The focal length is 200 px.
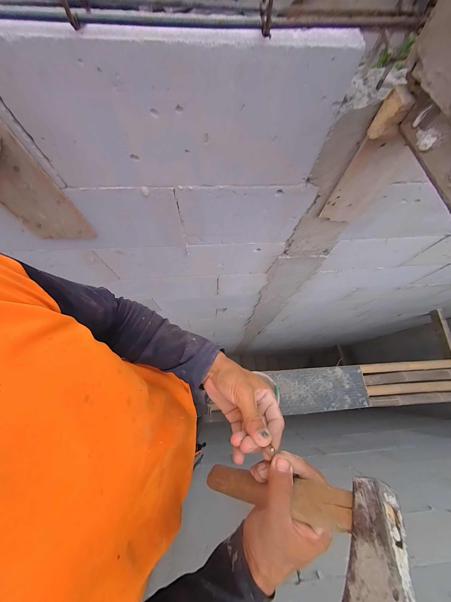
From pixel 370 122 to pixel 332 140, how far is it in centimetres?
5.6

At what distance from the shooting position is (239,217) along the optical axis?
0.53m

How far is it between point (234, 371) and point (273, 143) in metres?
0.40

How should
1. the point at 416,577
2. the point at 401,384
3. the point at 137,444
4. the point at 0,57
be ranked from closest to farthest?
the point at 137,444
the point at 0,57
the point at 416,577
the point at 401,384

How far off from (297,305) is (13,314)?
1240mm

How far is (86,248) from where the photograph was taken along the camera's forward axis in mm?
607

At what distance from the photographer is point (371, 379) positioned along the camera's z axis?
138.8cm

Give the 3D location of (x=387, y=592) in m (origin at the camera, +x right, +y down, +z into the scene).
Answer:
(0.107, 0.193, 0.135)

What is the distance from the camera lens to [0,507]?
0.11 m

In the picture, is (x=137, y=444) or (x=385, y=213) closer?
(x=137, y=444)

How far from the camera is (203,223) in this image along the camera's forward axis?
0.54 metres

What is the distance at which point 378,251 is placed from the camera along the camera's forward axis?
0.73 meters

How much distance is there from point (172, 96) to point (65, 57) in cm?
13.3

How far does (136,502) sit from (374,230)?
0.79 m

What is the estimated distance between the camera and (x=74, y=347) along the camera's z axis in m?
0.18

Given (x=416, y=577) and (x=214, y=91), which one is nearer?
(x=214, y=91)

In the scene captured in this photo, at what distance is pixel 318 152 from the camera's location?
0.38 meters

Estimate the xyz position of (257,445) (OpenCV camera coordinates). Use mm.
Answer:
(39, 177, 250)

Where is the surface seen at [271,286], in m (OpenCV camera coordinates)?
(0.216, -0.068, 0.956)

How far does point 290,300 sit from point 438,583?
96.6 centimetres

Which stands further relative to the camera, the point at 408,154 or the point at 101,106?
the point at 408,154

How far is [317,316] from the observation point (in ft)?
4.95

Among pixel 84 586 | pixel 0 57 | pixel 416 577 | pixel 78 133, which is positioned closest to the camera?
pixel 84 586
